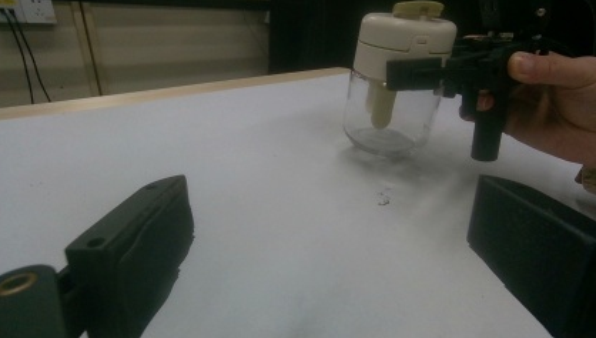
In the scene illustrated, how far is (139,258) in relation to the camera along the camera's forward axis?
0.066m

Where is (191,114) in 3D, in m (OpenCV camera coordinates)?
(-0.128, -0.065, 0.372)

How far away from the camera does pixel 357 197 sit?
0.885 ft

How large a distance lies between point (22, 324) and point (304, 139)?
0.316m

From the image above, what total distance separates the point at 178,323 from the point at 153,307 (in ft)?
0.338

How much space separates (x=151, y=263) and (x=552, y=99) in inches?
12.17

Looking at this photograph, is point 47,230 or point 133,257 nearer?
point 133,257

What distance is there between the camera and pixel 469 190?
0.301 m

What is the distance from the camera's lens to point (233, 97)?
0.436 m

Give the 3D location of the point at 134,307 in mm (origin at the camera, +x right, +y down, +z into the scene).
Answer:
(-34, 29, 64)

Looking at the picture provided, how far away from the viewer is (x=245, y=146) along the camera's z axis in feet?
1.060

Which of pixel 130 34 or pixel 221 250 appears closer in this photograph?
pixel 221 250

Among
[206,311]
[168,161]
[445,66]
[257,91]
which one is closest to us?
[206,311]

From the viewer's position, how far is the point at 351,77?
0.289m

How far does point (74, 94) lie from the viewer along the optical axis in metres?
1.266

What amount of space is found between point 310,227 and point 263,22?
1.767 meters

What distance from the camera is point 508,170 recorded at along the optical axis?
1.142ft

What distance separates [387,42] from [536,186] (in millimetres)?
231

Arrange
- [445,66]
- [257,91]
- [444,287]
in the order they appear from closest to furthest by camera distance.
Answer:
[444,287] → [445,66] → [257,91]

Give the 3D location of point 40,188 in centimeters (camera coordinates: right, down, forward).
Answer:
(-19.5, 1.5, 23.2)

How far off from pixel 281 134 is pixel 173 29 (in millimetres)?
1361

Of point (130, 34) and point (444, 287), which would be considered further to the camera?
point (130, 34)

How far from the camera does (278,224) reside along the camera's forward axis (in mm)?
229
